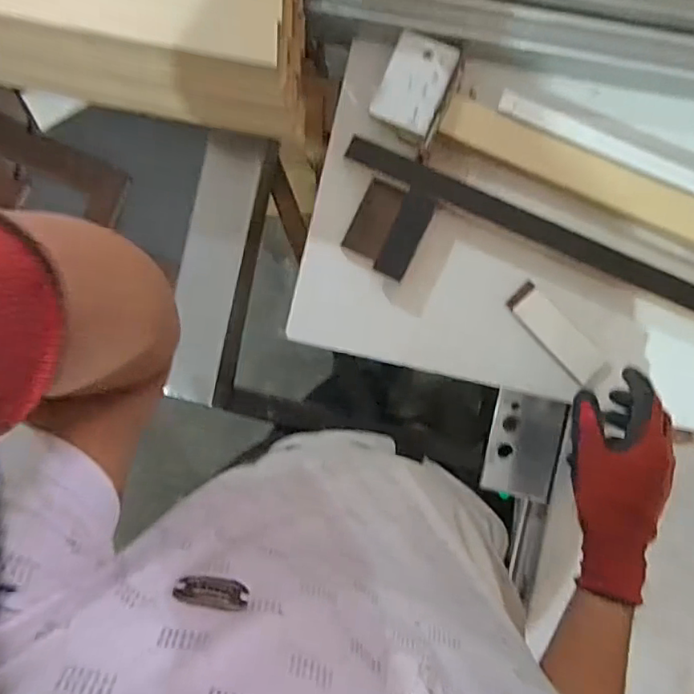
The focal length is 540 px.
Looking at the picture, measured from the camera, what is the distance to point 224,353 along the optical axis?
0.631 meters

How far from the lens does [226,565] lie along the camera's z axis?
25.8 centimetres

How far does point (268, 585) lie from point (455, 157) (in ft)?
1.587

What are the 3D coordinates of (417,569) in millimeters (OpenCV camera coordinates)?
(45, 142, 348)

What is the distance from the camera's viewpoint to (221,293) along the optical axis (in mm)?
624

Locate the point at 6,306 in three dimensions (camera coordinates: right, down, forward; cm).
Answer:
(-7.0, -0.8, 11.1)

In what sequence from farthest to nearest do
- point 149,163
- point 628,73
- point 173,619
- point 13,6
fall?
point 149,163 → point 13,6 → point 628,73 → point 173,619

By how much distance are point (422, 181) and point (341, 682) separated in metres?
0.470

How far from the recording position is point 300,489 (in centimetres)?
37.2

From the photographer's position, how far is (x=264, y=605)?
0.768 ft

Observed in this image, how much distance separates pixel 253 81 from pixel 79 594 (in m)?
0.446

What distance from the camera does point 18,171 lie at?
669 millimetres

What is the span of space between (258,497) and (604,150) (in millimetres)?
480

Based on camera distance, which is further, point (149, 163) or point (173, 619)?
point (149, 163)

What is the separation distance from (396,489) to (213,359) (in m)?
0.289

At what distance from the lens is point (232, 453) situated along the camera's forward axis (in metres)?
0.649

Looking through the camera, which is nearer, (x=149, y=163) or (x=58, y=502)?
(x=58, y=502)

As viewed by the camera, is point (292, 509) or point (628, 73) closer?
point (292, 509)

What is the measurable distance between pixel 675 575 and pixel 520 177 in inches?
17.88

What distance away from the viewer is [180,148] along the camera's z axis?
95.6 cm

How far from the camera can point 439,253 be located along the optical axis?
0.579 meters

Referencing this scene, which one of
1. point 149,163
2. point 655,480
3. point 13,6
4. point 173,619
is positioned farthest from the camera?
point 149,163

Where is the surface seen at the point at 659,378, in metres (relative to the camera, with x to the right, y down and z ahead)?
(0.347, 0.034, 0.600)
